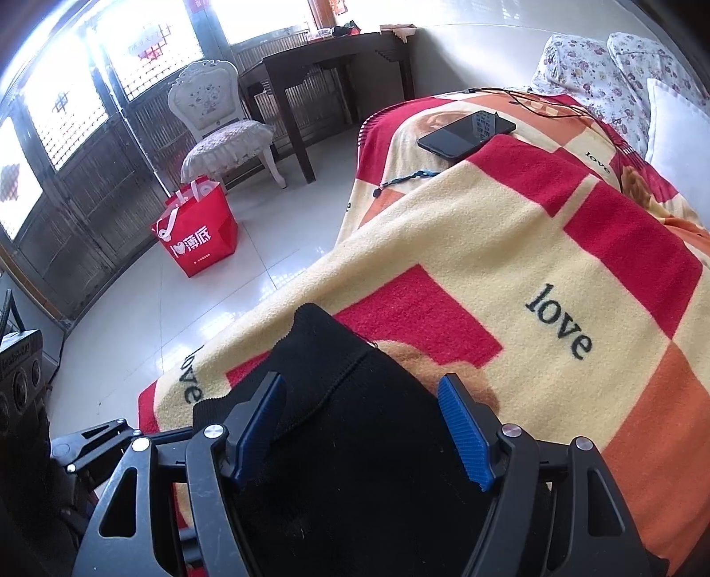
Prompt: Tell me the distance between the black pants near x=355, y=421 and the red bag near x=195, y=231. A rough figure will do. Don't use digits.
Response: forty-eight inches

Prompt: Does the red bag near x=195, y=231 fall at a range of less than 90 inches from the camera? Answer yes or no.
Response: yes

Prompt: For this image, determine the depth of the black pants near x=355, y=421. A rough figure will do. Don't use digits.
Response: five inches

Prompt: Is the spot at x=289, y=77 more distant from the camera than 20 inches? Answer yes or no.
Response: yes

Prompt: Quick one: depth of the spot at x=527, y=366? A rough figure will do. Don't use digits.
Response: five inches

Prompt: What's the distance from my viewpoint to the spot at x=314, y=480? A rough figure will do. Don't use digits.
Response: four inches

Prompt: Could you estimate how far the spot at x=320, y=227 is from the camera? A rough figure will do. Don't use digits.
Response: forty-six inches

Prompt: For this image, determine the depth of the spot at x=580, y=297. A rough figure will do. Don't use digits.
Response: five inches

